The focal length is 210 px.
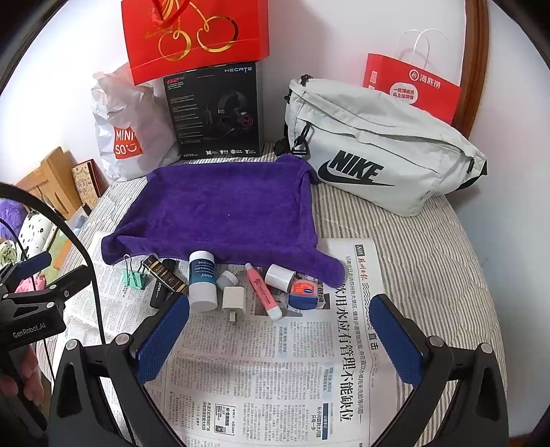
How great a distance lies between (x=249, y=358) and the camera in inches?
8.12

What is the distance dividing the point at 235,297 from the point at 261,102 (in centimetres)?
41.7

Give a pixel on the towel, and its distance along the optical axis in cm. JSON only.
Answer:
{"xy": [223, 209], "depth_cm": 35.9}

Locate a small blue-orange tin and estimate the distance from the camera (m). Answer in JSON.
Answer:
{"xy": [303, 292], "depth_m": 0.246}

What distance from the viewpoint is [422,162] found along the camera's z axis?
27.3 cm

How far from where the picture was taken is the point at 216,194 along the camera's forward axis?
38.6 cm

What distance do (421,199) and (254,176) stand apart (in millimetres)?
317

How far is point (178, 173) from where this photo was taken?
40.4cm

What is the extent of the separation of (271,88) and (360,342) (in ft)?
1.73

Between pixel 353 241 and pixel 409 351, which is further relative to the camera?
pixel 353 241

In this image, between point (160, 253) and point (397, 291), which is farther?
point (160, 253)

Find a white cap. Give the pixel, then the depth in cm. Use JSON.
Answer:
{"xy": [280, 276], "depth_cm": 25.3}

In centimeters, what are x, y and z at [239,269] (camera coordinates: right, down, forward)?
(-5.6, 5.0, 28.8)

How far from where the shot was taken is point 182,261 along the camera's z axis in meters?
0.30

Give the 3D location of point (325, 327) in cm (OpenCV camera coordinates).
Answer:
(5.6, 11.4, 23.4)

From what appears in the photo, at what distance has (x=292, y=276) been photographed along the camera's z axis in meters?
0.26

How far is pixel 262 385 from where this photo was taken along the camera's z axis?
0.611 ft

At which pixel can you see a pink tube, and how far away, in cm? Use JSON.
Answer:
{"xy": [262, 291], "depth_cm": 25.6}

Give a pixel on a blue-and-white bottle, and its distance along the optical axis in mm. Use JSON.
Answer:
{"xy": [202, 279], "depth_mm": 241}

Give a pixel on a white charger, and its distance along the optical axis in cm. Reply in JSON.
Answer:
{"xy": [233, 299], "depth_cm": 23.4}

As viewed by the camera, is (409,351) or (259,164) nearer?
(409,351)

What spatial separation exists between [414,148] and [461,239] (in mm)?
223

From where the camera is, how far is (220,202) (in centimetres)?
37.1
